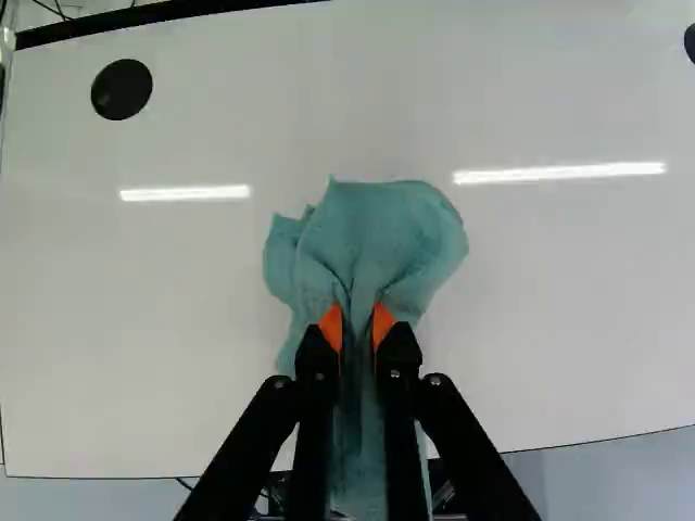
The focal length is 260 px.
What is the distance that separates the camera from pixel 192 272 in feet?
1.039

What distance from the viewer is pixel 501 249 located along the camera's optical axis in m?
0.314

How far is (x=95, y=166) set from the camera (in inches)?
12.86

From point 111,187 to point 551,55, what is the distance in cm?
59.3

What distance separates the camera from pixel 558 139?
1.053 ft

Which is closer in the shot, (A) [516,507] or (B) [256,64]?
(A) [516,507]

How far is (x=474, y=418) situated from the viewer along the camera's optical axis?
4.14 inches

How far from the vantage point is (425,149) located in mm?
323

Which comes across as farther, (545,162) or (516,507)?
(545,162)

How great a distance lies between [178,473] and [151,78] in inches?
19.64

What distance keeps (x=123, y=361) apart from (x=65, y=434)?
11.5 centimetres

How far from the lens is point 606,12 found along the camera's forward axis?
33.1 cm

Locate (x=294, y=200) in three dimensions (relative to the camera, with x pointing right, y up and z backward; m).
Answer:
(-0.076, 0.087, -0.321)

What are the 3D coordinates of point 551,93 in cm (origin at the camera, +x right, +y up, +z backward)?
(25.0, 22.7, -32.5)

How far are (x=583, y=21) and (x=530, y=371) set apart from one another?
1.542 ft

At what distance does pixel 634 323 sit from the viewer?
1.007ft

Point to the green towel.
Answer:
(375, 232)
